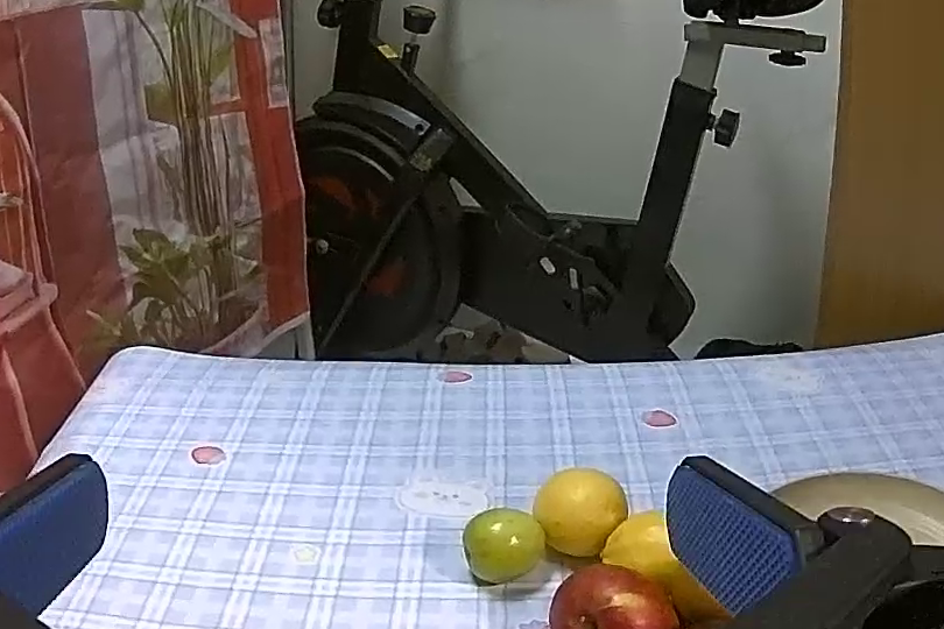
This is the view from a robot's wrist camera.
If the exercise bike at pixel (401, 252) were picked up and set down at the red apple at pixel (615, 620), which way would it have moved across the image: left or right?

Right.

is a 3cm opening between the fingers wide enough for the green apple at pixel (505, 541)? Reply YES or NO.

NO.

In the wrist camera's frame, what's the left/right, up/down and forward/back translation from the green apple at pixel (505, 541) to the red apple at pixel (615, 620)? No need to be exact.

Right 5cm; down 2cm; back 9cm.

